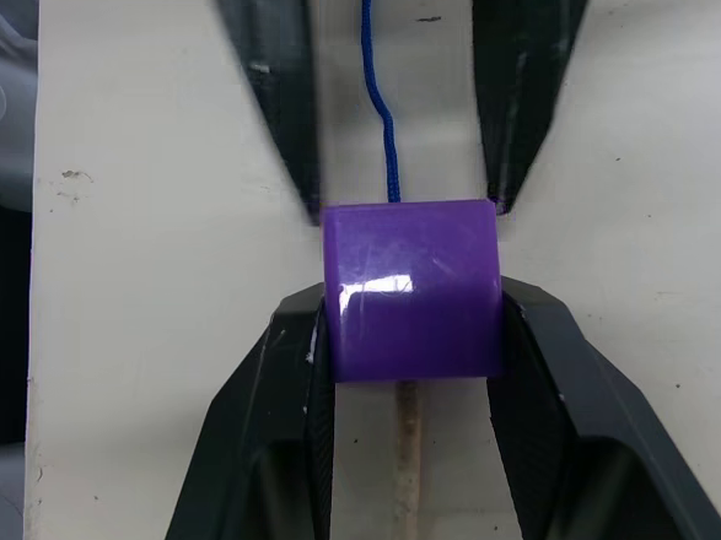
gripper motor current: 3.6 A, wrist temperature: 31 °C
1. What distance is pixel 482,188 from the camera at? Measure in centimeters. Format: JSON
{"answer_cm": 10.8}
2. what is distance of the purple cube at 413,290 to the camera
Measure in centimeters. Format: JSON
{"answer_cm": 7.9}
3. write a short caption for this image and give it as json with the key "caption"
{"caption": "a purple cube between black gripper jaws over an off-white surface"}
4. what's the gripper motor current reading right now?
the gripper motor current is 3.6 A.
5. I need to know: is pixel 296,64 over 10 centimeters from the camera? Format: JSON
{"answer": false}
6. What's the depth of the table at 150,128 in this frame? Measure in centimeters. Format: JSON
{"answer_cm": 11.7}
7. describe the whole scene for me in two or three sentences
the view looks down at a glossy purple cube between two black gripper fingers, with a bright reflection on its face. behind it is an off-white surface with small dark specks and scuffs. a blue braided cord runs up from behind the cube, and a thin brownish stick-like strip shows below it.
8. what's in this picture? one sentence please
a shiny purple cube sits between the dark jaws of a gripper, above a pale, marked surface with a blue cord on it.
